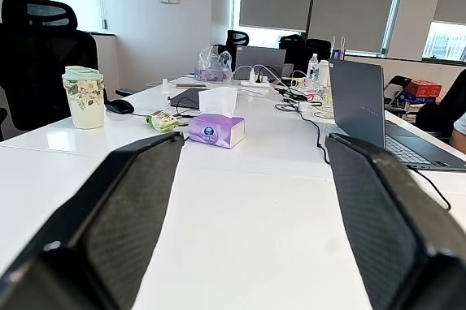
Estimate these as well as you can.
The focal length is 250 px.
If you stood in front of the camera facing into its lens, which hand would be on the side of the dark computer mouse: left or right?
Right.
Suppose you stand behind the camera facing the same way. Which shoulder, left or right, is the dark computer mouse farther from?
Right.
